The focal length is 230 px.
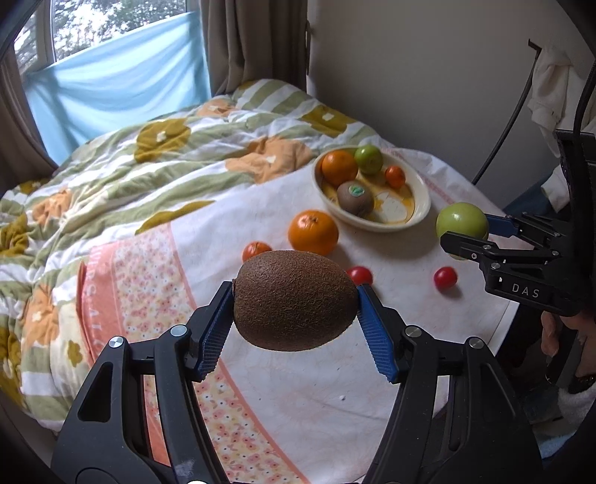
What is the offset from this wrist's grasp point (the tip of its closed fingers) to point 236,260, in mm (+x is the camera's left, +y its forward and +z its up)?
(76, 149, -6)

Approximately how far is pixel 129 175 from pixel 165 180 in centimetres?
17.2

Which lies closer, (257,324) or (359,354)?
(257,324)

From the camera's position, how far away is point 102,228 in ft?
1.703

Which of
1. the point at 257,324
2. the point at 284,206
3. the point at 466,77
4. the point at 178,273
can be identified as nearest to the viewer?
the point at 257,324

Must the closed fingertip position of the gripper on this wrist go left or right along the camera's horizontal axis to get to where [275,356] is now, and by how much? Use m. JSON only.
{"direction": "left", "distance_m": 0.022}

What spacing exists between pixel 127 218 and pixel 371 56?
1.198 meters

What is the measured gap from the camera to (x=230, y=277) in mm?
264

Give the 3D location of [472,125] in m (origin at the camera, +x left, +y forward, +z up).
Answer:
(-0.661, 0.611, 0.385)

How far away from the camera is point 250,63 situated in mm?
937

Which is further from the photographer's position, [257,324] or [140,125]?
[140,125]

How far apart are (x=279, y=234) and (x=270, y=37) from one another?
1.212 m

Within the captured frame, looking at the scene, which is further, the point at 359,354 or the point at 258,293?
the point at 359,354

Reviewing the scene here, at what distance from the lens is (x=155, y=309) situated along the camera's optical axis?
0.742 ft

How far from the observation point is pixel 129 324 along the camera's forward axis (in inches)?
8.17

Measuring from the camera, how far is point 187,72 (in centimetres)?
102.1

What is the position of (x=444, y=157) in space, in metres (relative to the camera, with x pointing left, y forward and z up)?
(-0.622, 0.786, 0.296)

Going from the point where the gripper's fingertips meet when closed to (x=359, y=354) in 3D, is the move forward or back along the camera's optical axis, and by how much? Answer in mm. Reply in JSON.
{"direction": "forward", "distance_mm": 80}

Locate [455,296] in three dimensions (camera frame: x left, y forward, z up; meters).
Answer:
(-0.219, 0.251, -0.095)

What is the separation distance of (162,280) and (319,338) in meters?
0.243

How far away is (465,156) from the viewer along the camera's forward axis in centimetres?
70.0

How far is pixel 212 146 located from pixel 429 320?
0.775 metres

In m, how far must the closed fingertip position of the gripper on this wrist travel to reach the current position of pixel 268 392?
0.141

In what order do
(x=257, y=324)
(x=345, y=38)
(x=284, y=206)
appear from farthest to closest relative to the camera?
(x=345, y=38) > (x=284, y=206) > (x=257, y=324)

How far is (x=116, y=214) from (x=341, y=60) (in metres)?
1.252

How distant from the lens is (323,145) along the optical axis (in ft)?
2.538

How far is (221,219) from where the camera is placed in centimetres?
32.0
